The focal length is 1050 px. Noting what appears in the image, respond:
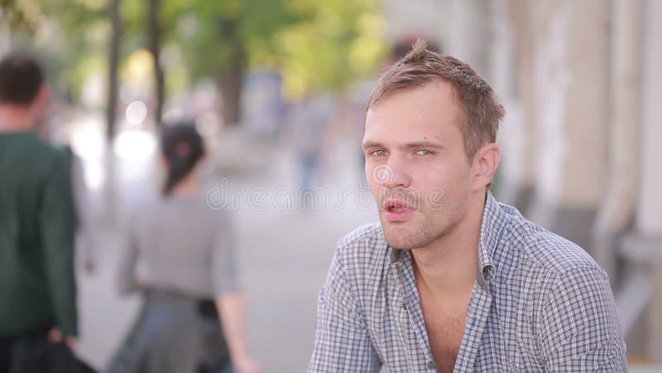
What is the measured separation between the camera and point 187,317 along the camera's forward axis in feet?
15.8

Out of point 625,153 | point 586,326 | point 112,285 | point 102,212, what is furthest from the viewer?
point 102,212

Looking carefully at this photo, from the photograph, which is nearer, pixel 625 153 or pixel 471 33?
pixel 625 153

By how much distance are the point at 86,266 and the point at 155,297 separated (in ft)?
3.96

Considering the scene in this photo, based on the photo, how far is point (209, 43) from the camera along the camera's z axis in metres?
22.6

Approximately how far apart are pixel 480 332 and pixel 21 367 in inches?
93.8

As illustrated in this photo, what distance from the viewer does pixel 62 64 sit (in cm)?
4103

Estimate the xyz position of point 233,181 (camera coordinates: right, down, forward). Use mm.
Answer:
(-2216, -123, 23953)

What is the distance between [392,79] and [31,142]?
2440 millimetres

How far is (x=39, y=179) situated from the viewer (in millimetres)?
4480

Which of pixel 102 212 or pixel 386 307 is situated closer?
pixel 386 307

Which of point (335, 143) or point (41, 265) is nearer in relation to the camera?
point (41, 265)

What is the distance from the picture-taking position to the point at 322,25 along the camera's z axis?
4034cm

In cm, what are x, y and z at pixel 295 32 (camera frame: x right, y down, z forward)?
(-96, -420, 2878)

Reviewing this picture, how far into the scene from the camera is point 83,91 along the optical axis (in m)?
55.5

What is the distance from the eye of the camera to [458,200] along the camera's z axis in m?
2.60

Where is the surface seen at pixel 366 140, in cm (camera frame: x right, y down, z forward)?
(9, -11, 256)

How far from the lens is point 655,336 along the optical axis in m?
6.57

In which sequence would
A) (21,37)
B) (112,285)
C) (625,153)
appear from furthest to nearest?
1. (21,37)
2. (112,285)
3. (625,153)

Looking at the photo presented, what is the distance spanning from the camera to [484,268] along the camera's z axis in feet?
8.32

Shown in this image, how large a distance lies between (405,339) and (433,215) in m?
0.32

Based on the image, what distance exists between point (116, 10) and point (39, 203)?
10264 mm

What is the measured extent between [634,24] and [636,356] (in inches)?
90.2
